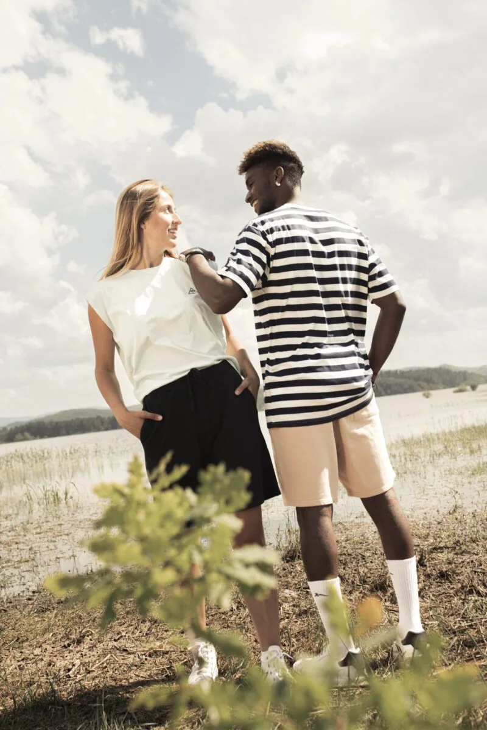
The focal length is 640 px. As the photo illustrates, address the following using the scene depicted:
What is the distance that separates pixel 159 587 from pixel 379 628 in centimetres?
258

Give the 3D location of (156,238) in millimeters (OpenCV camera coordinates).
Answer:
(-404, -589, 2967)

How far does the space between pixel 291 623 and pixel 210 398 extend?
60.5 inches

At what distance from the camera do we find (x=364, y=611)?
0.89 m

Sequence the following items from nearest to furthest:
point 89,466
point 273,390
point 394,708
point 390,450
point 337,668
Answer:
1. point 394,708
2. point 337,668
3. point 273,390
4. point 390,450
5. point 89,466

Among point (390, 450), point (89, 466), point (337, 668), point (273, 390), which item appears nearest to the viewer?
point (337, 668)

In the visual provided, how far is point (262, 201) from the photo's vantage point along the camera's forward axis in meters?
2.89

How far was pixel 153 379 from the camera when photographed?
9.11 feet

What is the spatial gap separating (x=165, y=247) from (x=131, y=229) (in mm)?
175

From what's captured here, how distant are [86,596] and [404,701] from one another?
0.44 m

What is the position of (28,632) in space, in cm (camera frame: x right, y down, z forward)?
(-134, 168, 398)

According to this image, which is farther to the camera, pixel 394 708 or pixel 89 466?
pixel 89 466

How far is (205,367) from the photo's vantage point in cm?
273

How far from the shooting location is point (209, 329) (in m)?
2.82

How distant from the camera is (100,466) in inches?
602

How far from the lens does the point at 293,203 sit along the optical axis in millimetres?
2850

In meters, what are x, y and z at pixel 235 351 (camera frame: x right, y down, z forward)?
(-0.04, -0.06, 3.06)

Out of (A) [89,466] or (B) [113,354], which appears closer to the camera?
(B) [113,354]

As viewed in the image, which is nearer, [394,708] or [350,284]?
[394,708]

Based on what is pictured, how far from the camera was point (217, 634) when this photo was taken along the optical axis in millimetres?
892

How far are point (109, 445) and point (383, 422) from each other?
9.57 m

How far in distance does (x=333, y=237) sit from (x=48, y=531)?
6212mm

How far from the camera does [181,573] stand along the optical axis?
84cm
